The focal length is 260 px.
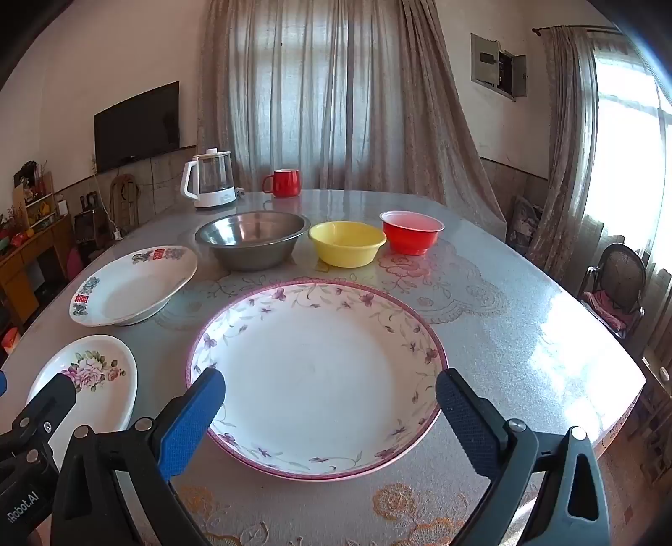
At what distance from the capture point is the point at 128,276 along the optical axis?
0.998 feet

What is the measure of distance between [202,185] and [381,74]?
1628 mm

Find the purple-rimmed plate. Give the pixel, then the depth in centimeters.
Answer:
(317,378), 20.0 centimeters

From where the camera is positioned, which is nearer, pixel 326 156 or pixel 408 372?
pixel 408 372

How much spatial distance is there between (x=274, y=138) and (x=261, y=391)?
6.244 ft

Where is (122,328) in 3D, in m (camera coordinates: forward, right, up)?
(0.233, -0.250, -0.042)

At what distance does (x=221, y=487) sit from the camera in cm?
11.9

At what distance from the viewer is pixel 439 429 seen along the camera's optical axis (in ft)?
0.531

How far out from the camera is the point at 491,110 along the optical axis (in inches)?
63.42

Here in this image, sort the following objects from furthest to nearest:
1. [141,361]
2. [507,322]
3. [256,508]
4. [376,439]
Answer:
[507,322], [141,361], [376,439], [256,508]

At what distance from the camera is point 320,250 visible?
36.2 cm

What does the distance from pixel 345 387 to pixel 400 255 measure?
283mm

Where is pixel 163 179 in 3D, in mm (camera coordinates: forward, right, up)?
(1702, -1415, 973)

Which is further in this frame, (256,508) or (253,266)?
(253,266)

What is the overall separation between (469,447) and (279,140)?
6.532ft

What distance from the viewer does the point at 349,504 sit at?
11.8 cm

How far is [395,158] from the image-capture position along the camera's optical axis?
5.451 feet

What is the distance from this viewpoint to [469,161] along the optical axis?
1612mm
